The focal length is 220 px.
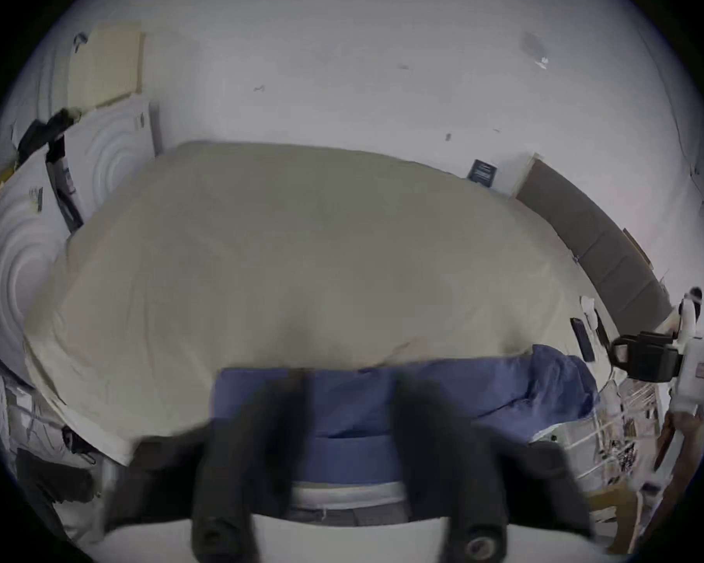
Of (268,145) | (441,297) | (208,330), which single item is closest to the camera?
(208,330)

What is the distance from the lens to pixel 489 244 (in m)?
0.571

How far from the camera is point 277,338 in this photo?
11.12 inches

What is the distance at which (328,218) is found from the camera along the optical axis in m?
0.483

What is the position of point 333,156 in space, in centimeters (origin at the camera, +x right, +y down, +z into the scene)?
(-7.9, -52.5, 82.5)

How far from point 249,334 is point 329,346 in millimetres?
111

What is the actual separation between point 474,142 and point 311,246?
1169 millimetres

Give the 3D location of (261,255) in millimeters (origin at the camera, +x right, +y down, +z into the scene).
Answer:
(-162, -46, 371)

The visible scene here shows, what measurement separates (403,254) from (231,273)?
1.088ft

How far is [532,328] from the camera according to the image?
0.384m

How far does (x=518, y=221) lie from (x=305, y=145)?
1.035 metres

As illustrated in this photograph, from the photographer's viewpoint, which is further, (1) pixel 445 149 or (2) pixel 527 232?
(1) pixel 445 149

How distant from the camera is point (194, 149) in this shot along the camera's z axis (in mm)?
734

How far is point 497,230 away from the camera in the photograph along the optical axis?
0.647 meters

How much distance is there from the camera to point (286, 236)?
1.366 feet

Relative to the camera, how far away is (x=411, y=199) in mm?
648

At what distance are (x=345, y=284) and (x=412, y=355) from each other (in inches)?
6.08

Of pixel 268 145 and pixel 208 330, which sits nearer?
pixel 208 330

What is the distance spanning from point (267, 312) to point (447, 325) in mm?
290

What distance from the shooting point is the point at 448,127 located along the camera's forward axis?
35.30 inches

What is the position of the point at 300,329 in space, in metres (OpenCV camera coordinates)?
(-0.071, 0.067, 0.298)

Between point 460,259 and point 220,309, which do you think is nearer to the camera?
point 220,309

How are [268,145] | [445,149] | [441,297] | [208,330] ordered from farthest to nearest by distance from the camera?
1. [445,149]
2. [268,145]
3. [441,297]
4. [208,330]
